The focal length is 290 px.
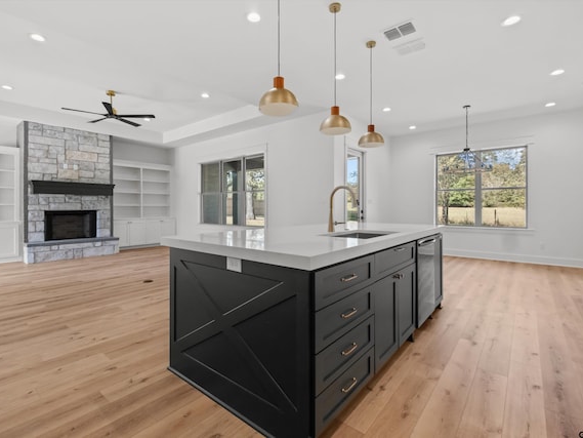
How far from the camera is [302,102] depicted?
497 centimetres

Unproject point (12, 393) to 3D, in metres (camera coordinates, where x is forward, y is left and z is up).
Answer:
(1.72, 1.67, -1.04)

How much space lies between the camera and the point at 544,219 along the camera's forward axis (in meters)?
5.73

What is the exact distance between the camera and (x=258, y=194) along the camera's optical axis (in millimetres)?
6814

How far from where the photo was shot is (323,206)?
218 inches

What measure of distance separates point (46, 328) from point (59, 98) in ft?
15.4

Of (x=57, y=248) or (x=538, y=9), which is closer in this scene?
(x=538, y=9)

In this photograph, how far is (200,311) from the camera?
175 centimetres

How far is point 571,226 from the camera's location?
5.49m

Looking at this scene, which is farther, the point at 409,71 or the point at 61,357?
the point at 409,71

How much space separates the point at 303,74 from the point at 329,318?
11.7ft

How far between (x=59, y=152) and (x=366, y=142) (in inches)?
267

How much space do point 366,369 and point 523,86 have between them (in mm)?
4950

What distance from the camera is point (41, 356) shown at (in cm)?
218

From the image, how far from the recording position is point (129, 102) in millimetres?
5464

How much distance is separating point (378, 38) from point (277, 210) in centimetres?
379

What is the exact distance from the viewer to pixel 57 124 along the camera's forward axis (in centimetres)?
629

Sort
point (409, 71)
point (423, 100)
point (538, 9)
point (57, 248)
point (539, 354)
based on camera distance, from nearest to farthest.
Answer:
point (539, 354)
point (538, 9)
point (409, 71)
point (423, 100)
point (57, 248)

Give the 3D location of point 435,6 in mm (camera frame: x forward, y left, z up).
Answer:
(2675, -1303, 1915)

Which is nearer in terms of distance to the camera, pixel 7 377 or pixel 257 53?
pixel 7 377

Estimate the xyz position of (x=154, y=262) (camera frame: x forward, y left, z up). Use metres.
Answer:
(6.02, 2.85, -0.89)

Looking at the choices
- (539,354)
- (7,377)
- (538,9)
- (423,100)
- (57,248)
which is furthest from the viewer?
(57,248)

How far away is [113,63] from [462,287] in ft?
18.6
